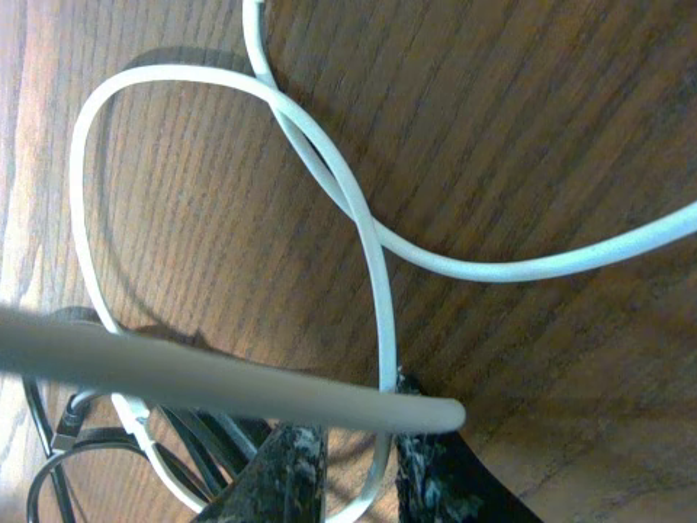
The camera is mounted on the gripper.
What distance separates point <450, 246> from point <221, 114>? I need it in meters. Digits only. 0.059
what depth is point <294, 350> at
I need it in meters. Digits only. 0.111
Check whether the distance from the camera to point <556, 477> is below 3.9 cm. no
